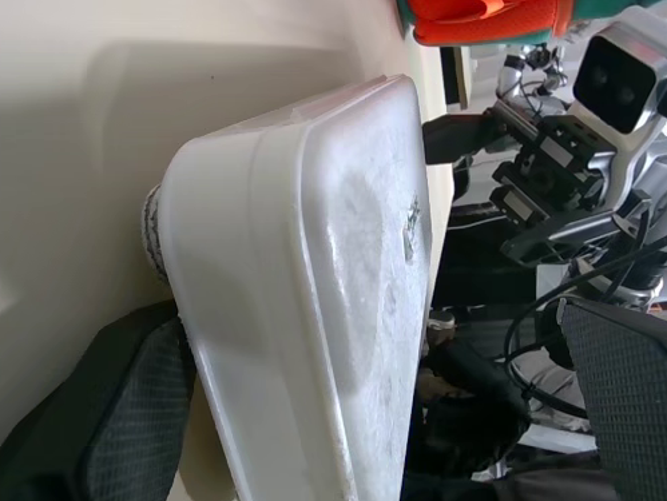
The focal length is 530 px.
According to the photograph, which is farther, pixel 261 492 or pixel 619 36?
pixel 619 36

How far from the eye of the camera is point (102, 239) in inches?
3.36

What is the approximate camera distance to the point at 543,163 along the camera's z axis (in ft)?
0.91

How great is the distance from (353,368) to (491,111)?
0.27 meters

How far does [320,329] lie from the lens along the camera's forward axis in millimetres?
71

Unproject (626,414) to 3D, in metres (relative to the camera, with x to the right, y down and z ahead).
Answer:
(0.044, 0.025, 0.077)

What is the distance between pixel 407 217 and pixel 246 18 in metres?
0.06

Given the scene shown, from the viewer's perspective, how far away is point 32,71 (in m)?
0.07

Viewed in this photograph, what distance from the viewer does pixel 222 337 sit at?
7.4 centimetres

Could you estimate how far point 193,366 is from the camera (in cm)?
8.6

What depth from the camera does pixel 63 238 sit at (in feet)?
0.26

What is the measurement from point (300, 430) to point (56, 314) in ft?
0.13

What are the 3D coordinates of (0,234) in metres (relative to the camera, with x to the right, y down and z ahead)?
(-0.044, -0.002, 0.070)

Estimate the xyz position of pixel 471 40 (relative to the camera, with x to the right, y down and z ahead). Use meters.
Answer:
(0.096, -0.146, 0.371)

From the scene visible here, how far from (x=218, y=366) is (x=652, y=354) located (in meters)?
0.06

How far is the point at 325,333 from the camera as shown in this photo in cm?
7.1

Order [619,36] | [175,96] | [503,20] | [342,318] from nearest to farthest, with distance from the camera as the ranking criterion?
[342,318]
[175,96]
[619,36]
[503,20]

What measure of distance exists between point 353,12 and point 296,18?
87mm

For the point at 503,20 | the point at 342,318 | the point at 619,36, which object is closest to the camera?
the point at 342,318

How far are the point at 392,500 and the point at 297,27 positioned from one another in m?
0.14

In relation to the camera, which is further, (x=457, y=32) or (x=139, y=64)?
(x=457, y=32)

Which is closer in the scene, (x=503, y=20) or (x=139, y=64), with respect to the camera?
(x=139, y=64)

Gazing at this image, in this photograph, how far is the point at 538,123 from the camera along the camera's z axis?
0.28m
